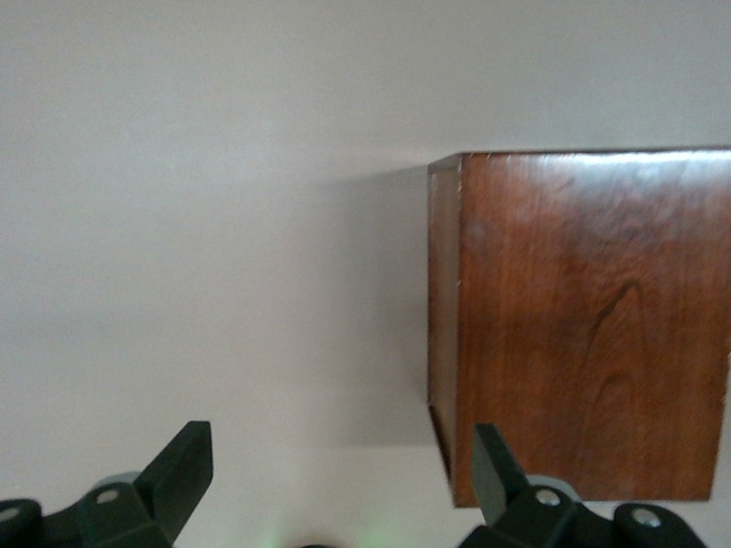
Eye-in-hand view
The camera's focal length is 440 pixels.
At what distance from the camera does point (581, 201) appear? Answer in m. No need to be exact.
0.38
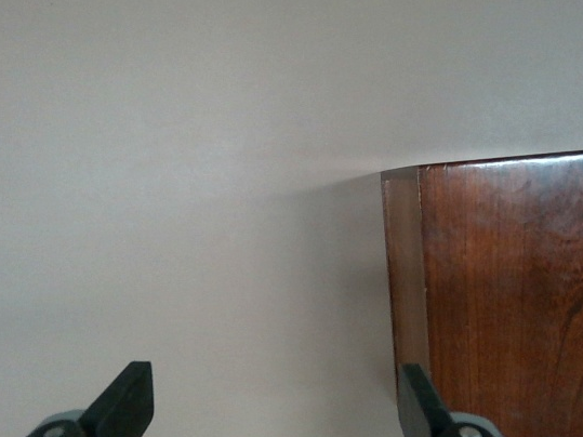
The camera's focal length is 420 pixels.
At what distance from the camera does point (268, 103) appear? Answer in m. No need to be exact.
0.59
